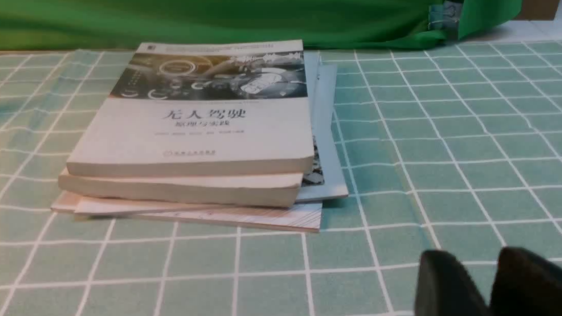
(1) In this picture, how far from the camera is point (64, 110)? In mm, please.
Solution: About 479mm from the camera.
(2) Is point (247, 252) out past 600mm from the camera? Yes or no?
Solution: No.
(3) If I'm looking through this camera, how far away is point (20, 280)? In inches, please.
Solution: Approximately 11.8in.
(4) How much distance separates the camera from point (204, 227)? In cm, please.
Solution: The camera is 33.3cm from point (204, 227).
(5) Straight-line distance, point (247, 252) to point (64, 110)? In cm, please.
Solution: About 27.8cm.
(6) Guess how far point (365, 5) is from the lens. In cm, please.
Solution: 57.2cm, roughly.
